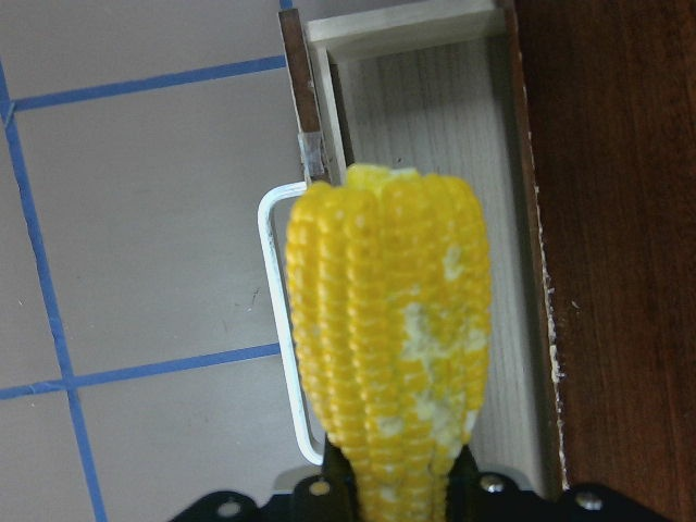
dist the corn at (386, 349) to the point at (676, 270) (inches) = 7.4
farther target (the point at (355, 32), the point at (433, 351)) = point at (355, 32)
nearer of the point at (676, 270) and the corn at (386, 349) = corn at (386, 349)
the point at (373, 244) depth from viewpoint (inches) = 4.3
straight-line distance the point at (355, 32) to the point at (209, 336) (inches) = 11.3
